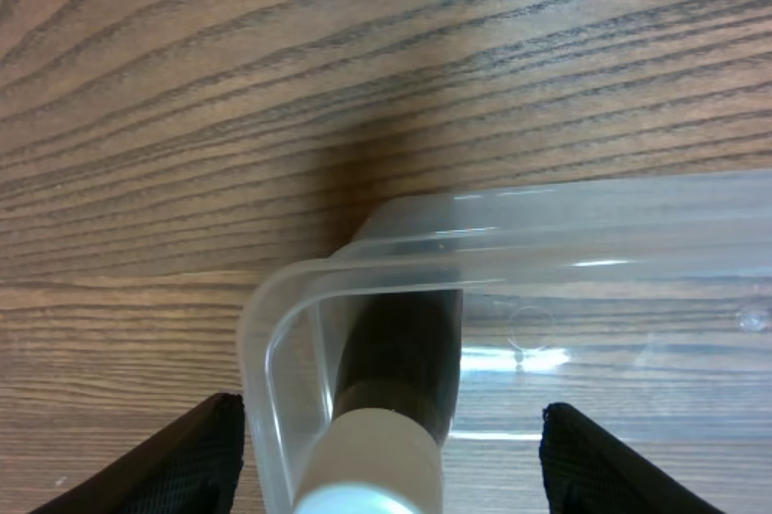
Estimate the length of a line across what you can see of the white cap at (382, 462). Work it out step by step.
Real size ≈ 2.6 cm
Endpoints: (309, 462), (439, 462)
Apparent size = 439 - 309 = 130 px
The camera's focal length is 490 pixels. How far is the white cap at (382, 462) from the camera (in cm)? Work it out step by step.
Depth = focal length × real size / apparent size = 490 × 2.6 / 130 = 9.8 cm
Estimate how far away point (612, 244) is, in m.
0.185
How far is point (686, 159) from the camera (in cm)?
17.2
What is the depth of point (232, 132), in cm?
18.6
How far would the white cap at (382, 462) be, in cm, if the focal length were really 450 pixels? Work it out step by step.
Depth = focal length × real size / apparent size = 450 × 2.6 / 130 = 9.0 cm
